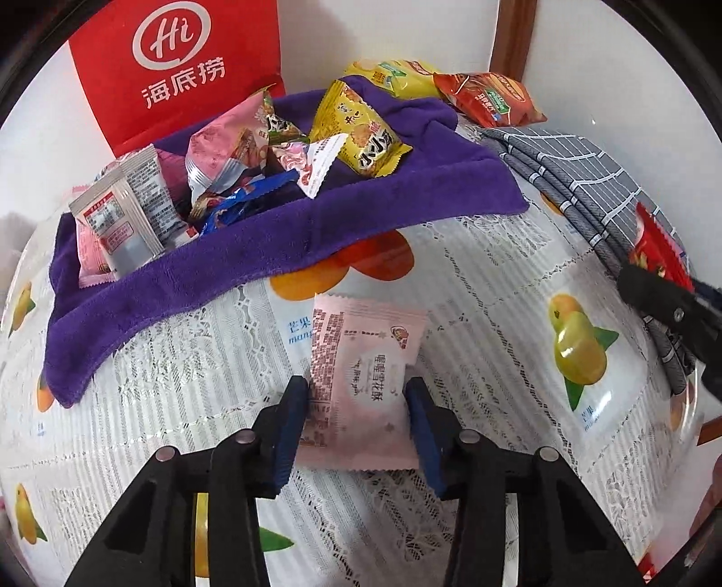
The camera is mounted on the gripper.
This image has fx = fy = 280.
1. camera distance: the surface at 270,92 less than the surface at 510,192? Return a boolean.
False
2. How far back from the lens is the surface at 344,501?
About 9.8 cm.
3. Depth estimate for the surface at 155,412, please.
About 11.2 cm.
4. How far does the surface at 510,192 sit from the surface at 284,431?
About 21.6 cm.
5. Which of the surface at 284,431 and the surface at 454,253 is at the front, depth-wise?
The surface at 284,431.
